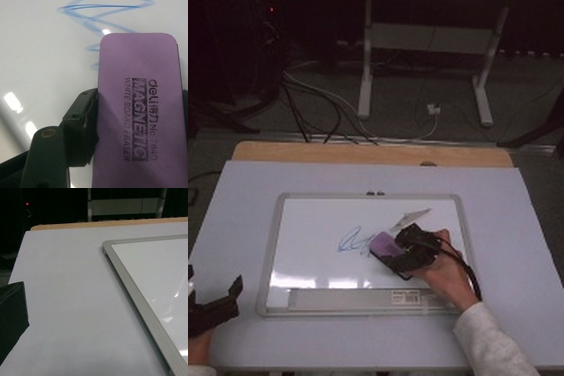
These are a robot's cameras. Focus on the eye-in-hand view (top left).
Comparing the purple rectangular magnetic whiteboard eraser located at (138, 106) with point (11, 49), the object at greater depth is point (11, 49).
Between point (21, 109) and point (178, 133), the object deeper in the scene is point (21, 109).
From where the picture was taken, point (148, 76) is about 9.1 cm away.
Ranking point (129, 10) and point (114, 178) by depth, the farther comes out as point (129, 10).
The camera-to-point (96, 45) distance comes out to 14.4 cm.
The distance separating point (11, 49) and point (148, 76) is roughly 12.2 cm.
